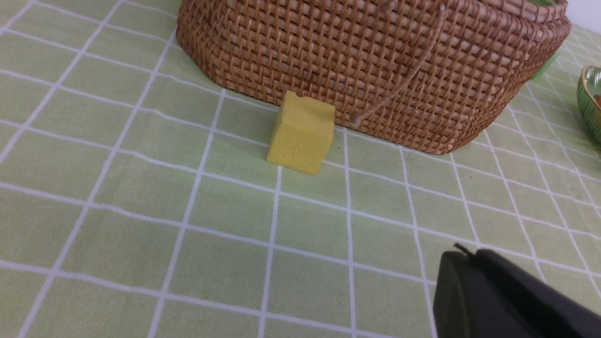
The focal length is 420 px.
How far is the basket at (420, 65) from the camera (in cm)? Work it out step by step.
Physical size ≈ 22.8 cm
Edges: (208, 77), (531, 77)
Apparent size = 531 - 208 = 323 px
Distance = focal length * physical size / apparent size = 420 * 22.8 / 323 = 29.6 cm
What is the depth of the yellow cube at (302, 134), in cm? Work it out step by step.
Physical size ≈ 4.6 cm
Edges: (292, 169), (313, 99)
Apparent size = sqrt((313 - 292)^2 + (169 - 99)^2) = 73 px
Distance = focal length * physical size / apparent size = 420 * 4.6 / 73 = 26.5 cm
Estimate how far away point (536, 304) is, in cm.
9.0
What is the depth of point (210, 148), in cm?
26.0
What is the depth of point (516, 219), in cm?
33.6
